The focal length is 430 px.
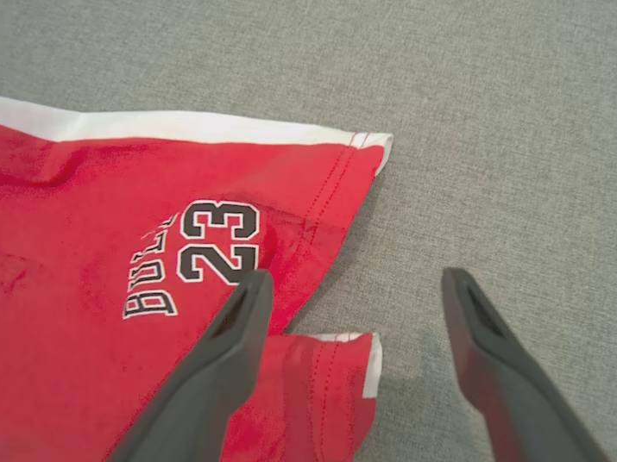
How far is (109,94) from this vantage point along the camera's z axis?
0.247 meters

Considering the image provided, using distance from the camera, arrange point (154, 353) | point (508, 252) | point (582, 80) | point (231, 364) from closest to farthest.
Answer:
point (231, 364), point (154, 353), point (508, 252), point (582, 80)

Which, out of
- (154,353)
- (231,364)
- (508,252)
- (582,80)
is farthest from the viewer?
(582,80)

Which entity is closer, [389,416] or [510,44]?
[389,416]

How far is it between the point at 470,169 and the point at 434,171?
0.059 feet

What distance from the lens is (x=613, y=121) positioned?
0.207m

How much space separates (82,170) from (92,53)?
7.8 cm

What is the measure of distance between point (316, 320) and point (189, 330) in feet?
0.189

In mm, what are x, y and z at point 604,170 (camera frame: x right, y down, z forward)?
(145, -30, 198)

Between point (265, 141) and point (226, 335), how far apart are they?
14.2cm

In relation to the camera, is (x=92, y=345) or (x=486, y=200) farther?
(x=486, y=200)

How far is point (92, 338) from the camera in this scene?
18.0cm

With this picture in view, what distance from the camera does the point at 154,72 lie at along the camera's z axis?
0.247 metres

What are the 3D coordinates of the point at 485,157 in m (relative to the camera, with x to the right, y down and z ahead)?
(0.088, -0.037, 0.207)

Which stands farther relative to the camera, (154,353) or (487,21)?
(487,21)

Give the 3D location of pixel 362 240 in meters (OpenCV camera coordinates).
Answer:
(0.026, 0.005, 0.202)

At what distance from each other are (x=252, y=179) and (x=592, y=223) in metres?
0.159

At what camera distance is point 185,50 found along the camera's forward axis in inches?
9.83

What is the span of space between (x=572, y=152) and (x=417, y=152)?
0.077 metres

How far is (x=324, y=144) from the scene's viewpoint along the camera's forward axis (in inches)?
7.77

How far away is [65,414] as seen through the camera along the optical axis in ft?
0.532

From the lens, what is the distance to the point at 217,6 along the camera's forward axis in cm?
25.9

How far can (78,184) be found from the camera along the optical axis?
227 millimetres
